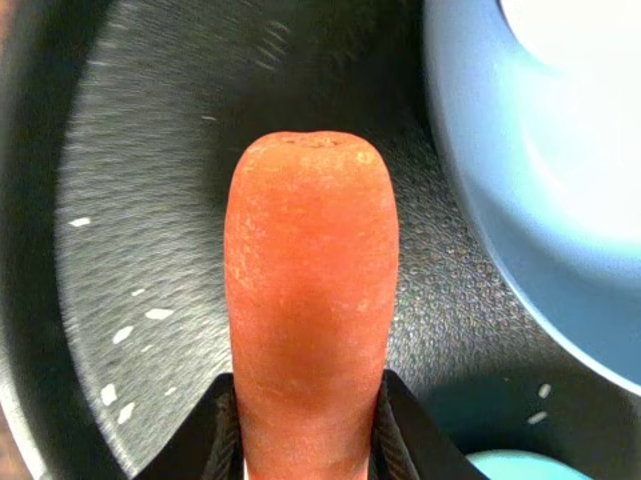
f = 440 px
what depth is the surface at column 506, row 191 at
No need to be exact.
Roughly 0.14 m.
Give the depth of the surface at column 609, row 291 relative to the camera. No need to be exact.
Roughly 0.14 m.
closer to camera: the surface at column 488, row 252 or the surface at column 180, row 204?
The surface at column 488, row 252.
Tell me how far into the scene the surface at column 462, row 327 sits, measured from the camera. No need to be exact.
Roughly 0.15 m.
